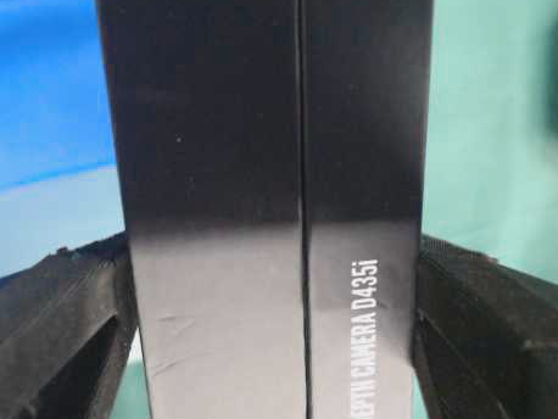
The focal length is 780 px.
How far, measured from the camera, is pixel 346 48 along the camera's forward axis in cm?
12.1

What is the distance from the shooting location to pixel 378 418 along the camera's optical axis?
0.148 meters

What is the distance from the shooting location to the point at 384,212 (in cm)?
13.2

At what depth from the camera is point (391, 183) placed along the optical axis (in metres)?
0.130

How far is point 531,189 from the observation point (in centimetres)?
54.3

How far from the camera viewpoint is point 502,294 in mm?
114

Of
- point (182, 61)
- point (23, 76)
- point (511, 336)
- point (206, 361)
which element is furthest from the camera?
point (23, 76)

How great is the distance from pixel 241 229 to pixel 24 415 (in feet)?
0.157

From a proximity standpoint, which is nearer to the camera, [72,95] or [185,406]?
[185,406]

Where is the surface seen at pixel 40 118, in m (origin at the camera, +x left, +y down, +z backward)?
(0.114, -0.044, -0.370)

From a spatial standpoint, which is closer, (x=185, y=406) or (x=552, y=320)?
(x=552, y=320)

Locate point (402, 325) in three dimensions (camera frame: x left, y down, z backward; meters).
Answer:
(-0.022, 0.021, -0.142)

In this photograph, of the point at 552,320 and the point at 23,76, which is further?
the point at 23,76

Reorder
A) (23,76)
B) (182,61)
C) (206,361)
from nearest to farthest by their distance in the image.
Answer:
(182,61) < (206,361) < (23,76)

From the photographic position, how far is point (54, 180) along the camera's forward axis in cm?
40.4

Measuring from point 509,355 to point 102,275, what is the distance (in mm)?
69

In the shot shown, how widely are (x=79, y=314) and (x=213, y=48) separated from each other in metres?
0.047

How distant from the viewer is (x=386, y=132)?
0.415 feet

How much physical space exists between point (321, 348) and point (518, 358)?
0.052m

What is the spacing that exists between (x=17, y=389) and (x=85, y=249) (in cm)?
4.5

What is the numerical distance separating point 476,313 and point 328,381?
0.043 meters

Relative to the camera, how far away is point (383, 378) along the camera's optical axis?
0.145 metres

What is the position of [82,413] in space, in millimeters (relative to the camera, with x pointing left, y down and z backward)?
(33, 34, -130)
